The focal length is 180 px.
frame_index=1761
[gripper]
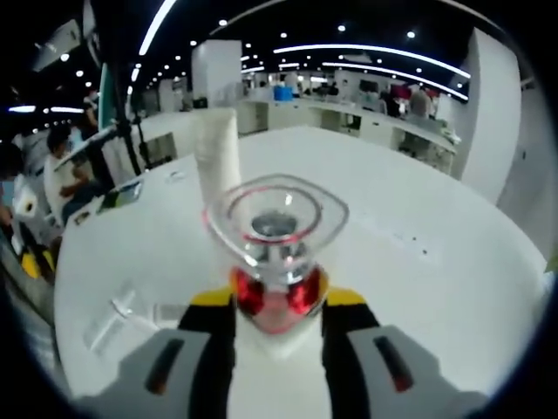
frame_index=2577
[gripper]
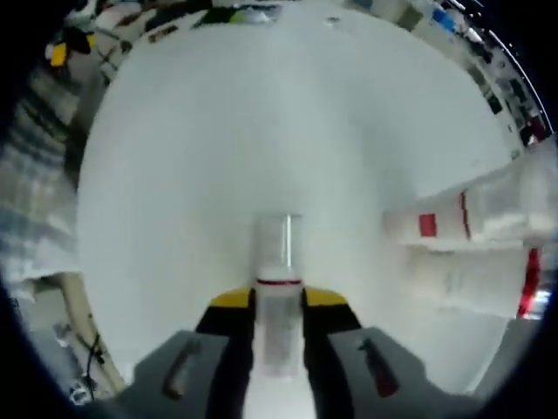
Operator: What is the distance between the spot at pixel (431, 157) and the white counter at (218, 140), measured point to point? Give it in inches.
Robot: 8.8 inches
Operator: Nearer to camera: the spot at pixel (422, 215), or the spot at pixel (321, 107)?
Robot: the spot at pixel (422, 215)
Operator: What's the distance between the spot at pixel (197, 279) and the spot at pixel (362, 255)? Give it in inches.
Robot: 5.0 inches
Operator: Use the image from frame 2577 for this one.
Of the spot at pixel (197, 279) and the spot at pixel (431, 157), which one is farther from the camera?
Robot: the spot at pixel (431, 157)
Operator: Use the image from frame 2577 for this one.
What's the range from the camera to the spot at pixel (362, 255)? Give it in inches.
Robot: 5.1 inches
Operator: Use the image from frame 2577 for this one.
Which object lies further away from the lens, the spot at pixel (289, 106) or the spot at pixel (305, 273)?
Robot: the spot at pixel (289, 106)
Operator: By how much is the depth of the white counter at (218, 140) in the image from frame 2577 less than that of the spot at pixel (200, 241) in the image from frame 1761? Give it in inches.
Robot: 4.7 inches
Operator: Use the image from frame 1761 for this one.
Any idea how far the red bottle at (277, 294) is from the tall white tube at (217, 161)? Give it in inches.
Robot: 3.9 inches
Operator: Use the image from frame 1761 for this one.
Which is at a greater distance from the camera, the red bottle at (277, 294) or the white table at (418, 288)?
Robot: the white table
